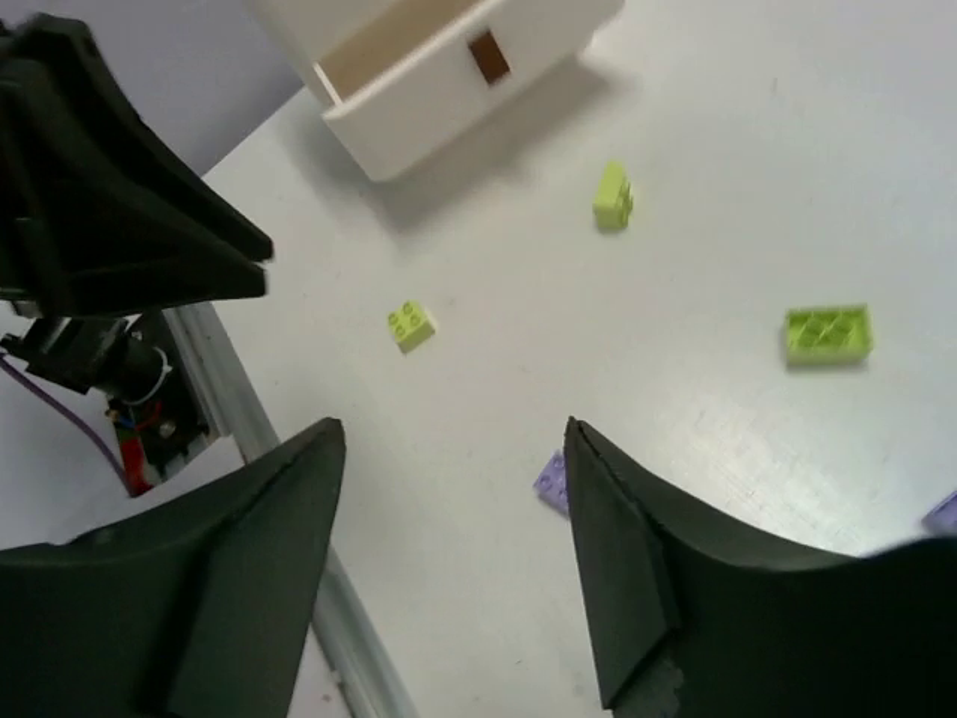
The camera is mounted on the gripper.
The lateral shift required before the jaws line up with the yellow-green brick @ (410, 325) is 5.5 cm to the left.
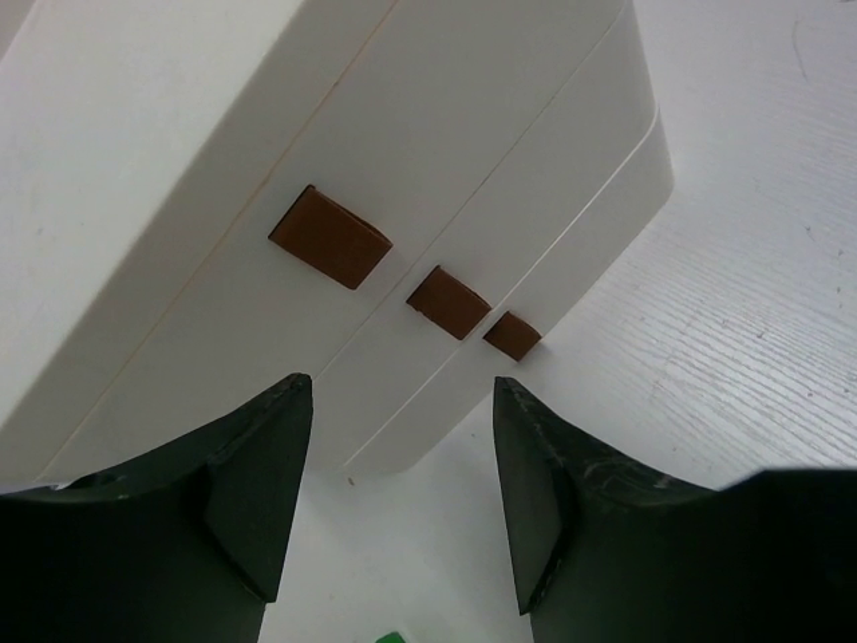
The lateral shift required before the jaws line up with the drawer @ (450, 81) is 1.4 cm to the right.
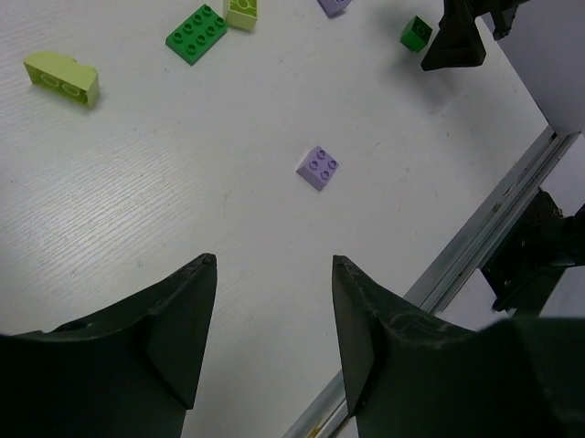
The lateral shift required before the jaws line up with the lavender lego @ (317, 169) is 3.7 cm to the right.
